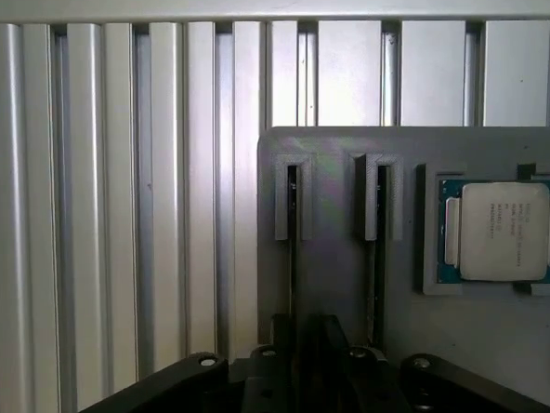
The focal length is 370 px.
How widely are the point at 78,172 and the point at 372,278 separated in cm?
15.2

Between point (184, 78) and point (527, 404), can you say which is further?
point (184, 78)

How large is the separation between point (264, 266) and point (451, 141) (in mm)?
104

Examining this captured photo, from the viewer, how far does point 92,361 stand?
182mm

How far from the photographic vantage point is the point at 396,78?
0.176 metres

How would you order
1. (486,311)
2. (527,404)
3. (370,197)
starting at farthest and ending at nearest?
(486,311) → (370,197) → (527,404)

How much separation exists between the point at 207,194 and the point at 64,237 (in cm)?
7.6

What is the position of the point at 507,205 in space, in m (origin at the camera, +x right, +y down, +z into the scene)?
(0.099, -0.001, 0.153)

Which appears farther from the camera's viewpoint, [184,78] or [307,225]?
[184,78]

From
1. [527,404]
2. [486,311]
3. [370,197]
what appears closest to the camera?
[527,404]

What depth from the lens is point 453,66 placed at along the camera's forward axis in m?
0.174

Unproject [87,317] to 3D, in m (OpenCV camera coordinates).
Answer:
(-0.094, 0.056, 0.182)

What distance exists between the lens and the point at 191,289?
0.181 metres

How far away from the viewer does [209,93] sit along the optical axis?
0.179 metres

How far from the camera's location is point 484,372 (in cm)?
16.9

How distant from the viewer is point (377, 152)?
0.168 m

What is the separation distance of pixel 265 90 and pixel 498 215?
0.390ft

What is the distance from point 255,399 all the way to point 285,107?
132 millimetres

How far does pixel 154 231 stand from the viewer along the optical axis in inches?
7.10

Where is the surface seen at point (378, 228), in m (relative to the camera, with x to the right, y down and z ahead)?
(0.043, 0.009, 0.150)

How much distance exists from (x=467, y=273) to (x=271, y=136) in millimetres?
106

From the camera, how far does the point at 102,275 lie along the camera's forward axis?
7.17 inches

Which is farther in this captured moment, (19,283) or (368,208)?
(19,283)
